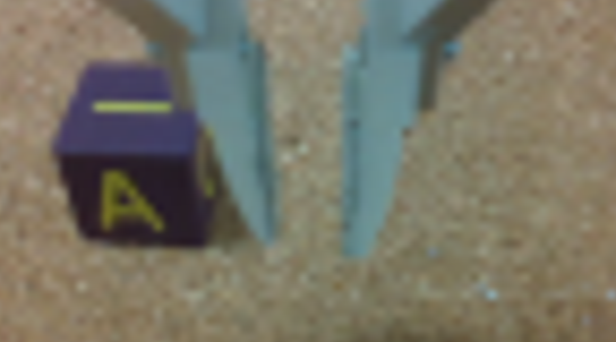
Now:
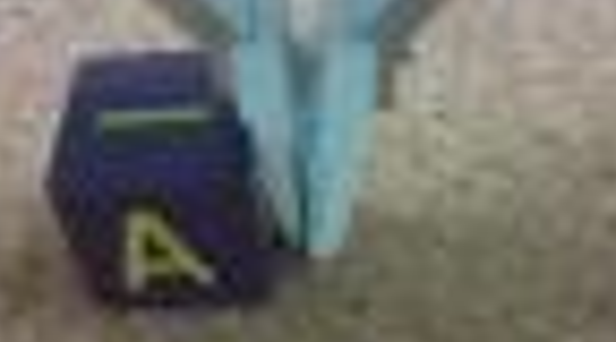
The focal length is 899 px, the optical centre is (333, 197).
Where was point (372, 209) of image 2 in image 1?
hidden
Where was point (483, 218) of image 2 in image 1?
hidden
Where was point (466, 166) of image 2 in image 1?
hidden
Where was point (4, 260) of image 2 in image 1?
out of view
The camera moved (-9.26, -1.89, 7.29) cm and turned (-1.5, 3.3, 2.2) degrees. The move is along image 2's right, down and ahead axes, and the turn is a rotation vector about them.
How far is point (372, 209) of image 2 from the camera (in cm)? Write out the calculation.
In image 1: hidden, so can't triangulate
Estimated depth ≈ 19.4 cm
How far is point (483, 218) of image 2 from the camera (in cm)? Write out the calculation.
In image 1: hidden, so can't triangulate
Estimated depth ≈ 19.3 cm
